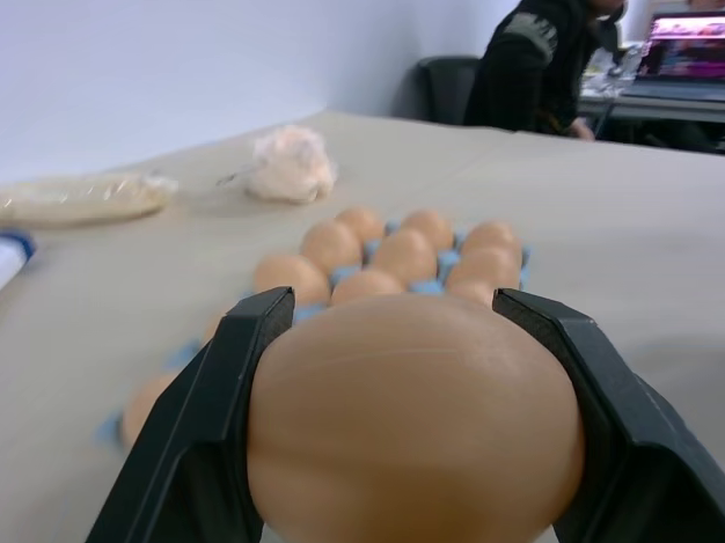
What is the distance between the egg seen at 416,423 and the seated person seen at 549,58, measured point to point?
1099 mm
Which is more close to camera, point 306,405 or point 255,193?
Point 306,405
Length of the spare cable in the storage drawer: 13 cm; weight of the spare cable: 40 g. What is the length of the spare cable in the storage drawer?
13 cm
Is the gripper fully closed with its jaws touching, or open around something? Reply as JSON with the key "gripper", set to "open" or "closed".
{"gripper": "open"}
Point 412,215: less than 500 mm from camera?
Yes
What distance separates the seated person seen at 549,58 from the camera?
971 mm
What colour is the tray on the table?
Light blue
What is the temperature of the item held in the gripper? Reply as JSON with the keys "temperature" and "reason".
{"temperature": null, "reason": "The photo can't show how warm or cold it is."}
